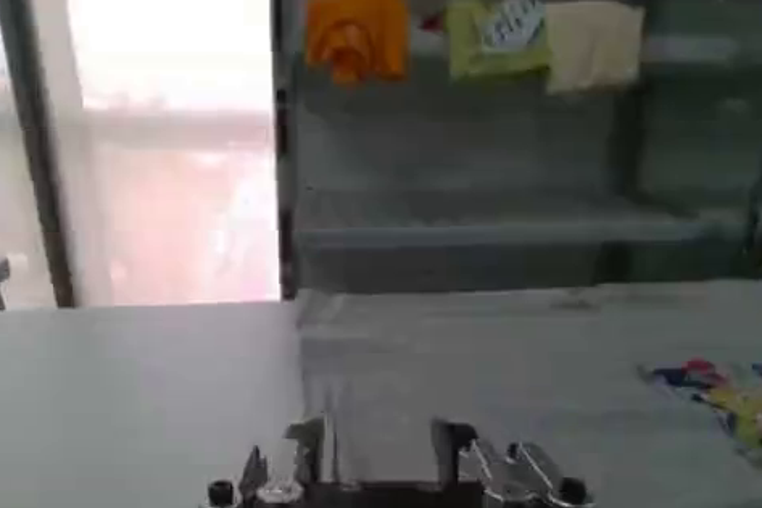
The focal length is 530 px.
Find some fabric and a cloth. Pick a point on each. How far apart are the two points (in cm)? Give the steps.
Fabric: at (595, 28), depth ≈ 99.5 cm
Cloth: at (355, 28), depth ≈ 92.9 cm
Difference across the image ≈ 45.6 cm
Depth difference = 99.5 - 92.9 = 6.6 cm
Distance = √(difference across the image² + depth difference²) = √(45.6² + 6.6²) = 46.1 cm
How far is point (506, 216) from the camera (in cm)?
117.0
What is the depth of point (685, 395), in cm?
37.6
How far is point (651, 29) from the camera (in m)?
1.324
